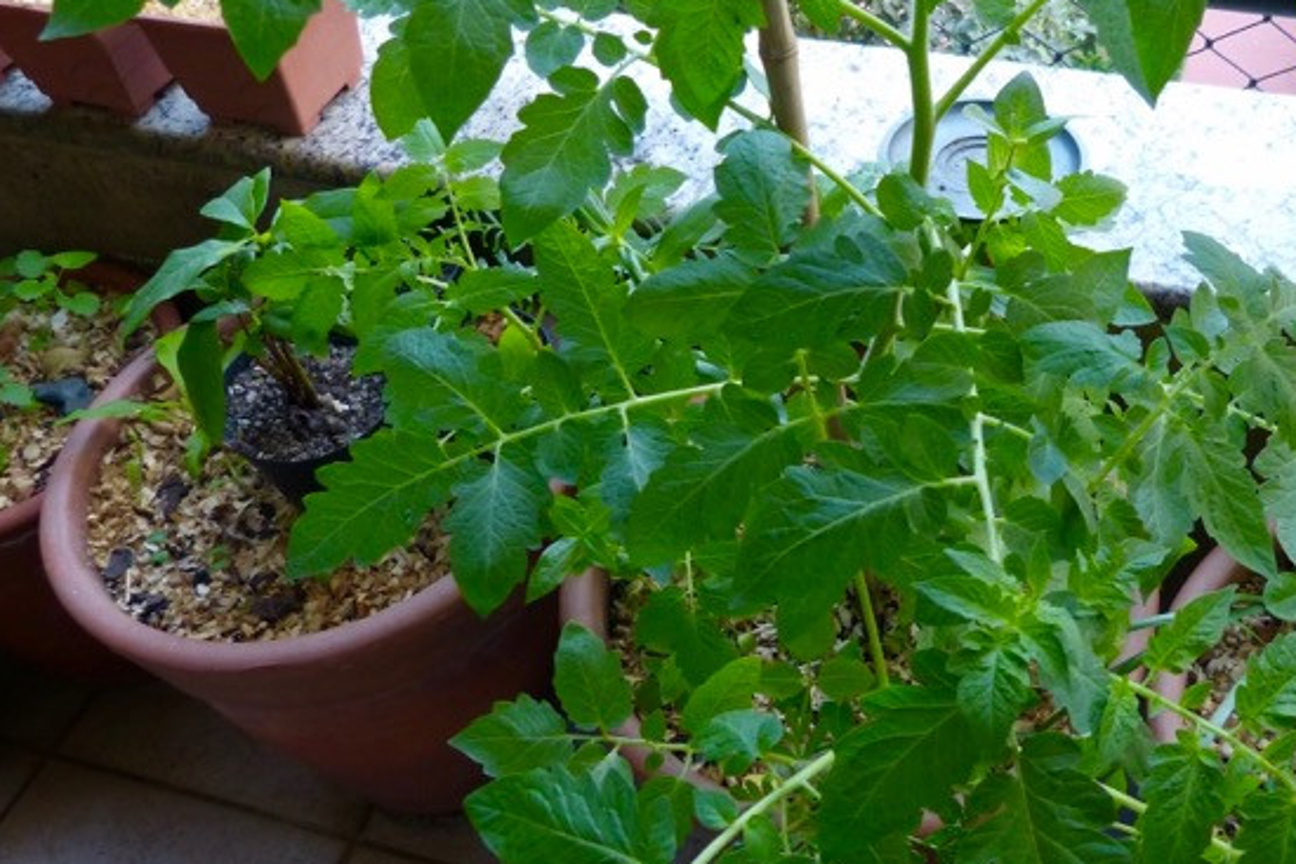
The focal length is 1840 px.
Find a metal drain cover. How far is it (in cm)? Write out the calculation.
Location: (967, 151)
Edges: (880, 151), (1080, 154)
Span in pixels = √((1080 − 880)² + (154 − 151)²) = 200 px
True span ≈ 12.2 cm
Distance from the camera = focal length × true span / span in pixels = 1840 × 12.2 / 200 = 112.2 cm
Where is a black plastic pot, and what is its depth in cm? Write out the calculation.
Location: (276, 467)
Edges: (225, 389), (316, 483)
Span in pixels = √((316 − 225)² + (483 − 389)²) = 131 px
True span ≈ 8.1 cm
Distance from the camera = focal length × true span / span in pixels = 1840 × 8.1 / 131 = 113.8 cm
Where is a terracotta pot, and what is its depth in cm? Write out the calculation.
Location: (328, 674)
Edges: (41, 537), (465, 726)
Span in pixels = √((465 − 41)² + (726 − 537)²) = 464 px
True span ≈ 27.9 cm
Distance from the camera = focal length × true span / span in pixels = 1840 × 27.9 / 464 = 110.6 cm
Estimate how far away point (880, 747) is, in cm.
67.9
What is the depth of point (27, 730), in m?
1.299
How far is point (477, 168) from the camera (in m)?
0.954
